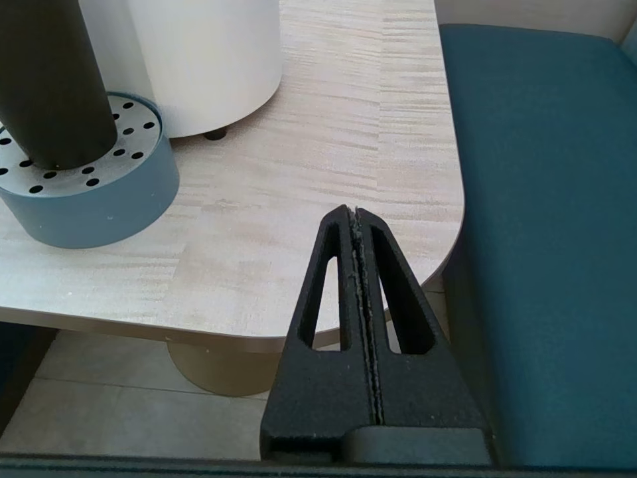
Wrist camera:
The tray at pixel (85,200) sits 27 centimetres from the camera.
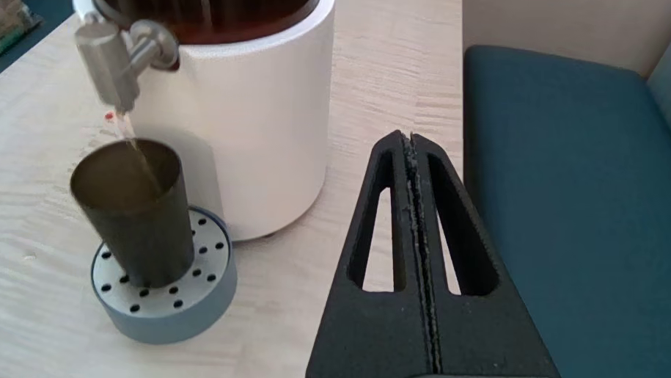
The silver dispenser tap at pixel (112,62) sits 29 centimetres from the camera.
